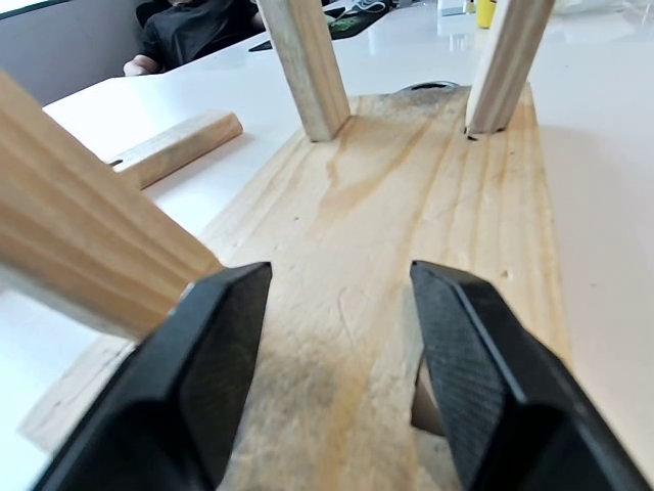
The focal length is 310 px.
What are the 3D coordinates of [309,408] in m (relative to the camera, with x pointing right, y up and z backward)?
(-0.006, -0.040, -0.083)

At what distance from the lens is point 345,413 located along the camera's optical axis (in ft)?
0.268

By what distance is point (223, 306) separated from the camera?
6.8cm

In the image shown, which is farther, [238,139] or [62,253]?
[238,139]

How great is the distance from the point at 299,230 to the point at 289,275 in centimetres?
2.7

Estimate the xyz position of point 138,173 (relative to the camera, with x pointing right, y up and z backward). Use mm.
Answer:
(-142, 63, -228)

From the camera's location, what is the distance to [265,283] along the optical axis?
3.66 inches

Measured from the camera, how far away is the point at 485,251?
111mm

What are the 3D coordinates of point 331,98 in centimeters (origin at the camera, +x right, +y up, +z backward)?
(0.0, 9.7, -18.8)

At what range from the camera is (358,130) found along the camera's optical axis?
0.640ft

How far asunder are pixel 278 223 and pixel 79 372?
91mm

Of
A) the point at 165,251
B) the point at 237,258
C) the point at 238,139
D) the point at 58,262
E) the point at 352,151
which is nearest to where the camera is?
the point at 58,262

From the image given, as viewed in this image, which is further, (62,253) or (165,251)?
(165,251)

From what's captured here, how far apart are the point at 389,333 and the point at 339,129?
0.501 feet

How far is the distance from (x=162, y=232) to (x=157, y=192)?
0.142 metres

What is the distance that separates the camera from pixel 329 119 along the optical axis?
0.620ft

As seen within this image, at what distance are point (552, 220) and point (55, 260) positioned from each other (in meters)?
0.155

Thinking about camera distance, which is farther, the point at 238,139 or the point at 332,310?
the point at 238,139

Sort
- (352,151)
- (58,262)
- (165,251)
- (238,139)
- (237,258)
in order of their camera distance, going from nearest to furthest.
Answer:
(58,262)
(165,251)
(237,258)
(352,151)
(238,139)

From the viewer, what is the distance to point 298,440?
0.078m

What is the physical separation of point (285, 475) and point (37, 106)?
0.375 ft

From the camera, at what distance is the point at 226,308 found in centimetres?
6.9

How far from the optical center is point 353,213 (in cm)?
13.9
